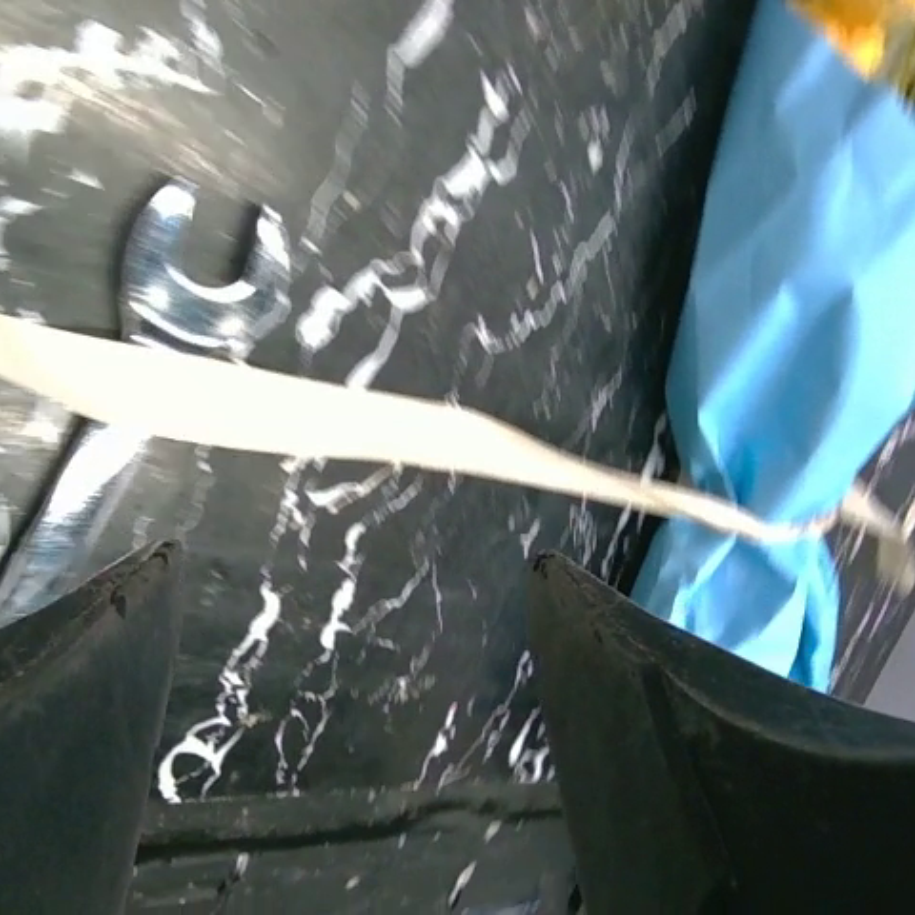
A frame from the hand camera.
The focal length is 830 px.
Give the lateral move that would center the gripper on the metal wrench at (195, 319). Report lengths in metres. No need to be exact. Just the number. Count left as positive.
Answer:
+0.05
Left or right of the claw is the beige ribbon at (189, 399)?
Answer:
left
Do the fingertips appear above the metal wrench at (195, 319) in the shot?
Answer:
no
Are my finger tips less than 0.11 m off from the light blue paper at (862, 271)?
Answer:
no
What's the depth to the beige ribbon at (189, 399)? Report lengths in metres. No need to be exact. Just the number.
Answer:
0.25
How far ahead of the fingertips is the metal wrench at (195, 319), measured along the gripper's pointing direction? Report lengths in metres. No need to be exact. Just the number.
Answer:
0.10
